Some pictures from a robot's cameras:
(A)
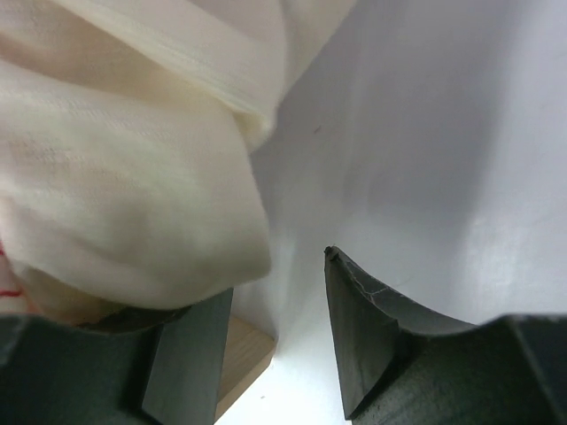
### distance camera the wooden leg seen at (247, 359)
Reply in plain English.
Approximately 173 mm.

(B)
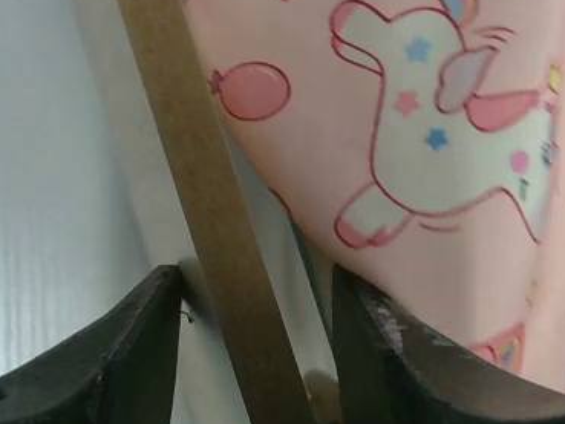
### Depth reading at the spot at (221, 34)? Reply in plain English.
I'd estimate 151 mm.

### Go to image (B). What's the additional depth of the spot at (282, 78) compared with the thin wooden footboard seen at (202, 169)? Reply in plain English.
Close to 38 mm.

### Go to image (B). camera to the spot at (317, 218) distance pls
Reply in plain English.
Approximately 146 mm.

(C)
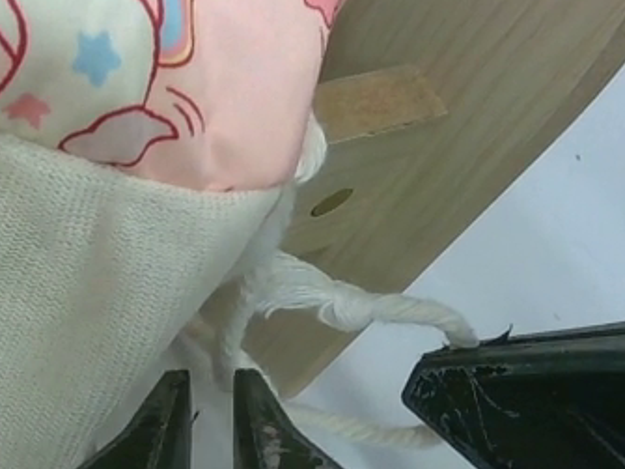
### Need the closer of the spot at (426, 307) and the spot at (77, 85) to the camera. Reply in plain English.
Closer: the spot at (77, 85)

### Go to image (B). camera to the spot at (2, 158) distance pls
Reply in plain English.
It's 236 mm away.

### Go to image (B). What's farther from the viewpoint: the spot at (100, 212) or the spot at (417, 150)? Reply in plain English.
The spot at (100, 212) is the more distant one.

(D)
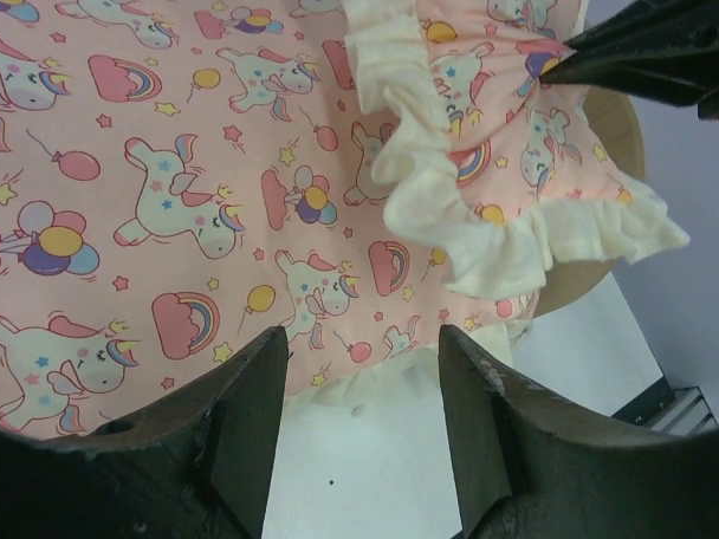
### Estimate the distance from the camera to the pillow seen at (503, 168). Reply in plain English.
212 mm or so.

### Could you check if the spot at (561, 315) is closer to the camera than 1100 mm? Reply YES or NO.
YES

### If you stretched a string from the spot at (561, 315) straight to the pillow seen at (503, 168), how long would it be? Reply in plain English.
approx 471 mm

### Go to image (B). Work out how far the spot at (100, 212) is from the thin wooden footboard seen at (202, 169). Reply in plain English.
I get 146 mm.

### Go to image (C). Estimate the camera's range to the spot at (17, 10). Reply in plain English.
Estimated at 64 mm.

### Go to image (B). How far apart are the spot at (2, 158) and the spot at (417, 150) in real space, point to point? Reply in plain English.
About 170 mm apart.

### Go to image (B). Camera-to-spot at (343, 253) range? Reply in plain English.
Close to 145 mm.

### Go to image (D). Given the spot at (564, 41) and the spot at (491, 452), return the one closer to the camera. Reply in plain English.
The spot at (491, 452) is closest.

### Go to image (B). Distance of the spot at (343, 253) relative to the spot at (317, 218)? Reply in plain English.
roughly 11 mm

